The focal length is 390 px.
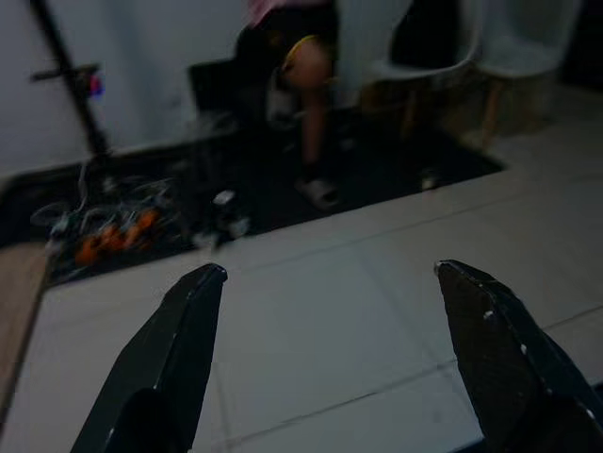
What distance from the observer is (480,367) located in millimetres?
84

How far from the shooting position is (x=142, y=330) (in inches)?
3.07

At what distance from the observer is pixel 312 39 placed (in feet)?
3.765

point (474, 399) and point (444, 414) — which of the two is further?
point (444, 414)

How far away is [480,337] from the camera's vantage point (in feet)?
0.278

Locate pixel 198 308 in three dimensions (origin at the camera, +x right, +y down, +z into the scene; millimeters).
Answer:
(-23, 18, 84)

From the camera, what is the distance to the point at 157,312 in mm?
82

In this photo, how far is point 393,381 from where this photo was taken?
937 mm

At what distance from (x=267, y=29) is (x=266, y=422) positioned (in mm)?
1133

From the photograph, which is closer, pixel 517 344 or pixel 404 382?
pixel 517 344

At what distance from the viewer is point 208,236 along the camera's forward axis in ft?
4.309

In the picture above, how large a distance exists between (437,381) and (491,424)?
95.6 centimetres

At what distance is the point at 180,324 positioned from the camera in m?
0.076

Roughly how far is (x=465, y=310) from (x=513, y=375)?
21 millimetres

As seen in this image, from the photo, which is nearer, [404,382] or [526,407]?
[526,407]

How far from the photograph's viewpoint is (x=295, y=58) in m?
1.150

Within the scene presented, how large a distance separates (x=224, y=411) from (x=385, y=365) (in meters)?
0.408

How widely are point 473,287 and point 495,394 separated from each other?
0.90 inches

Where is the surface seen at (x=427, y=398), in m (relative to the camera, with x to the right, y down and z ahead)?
(0.287, 0.405, 0.902)

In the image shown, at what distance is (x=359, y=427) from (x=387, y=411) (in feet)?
0.250

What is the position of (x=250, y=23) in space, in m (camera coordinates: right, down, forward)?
(-0.185, -0.688, 1.310)
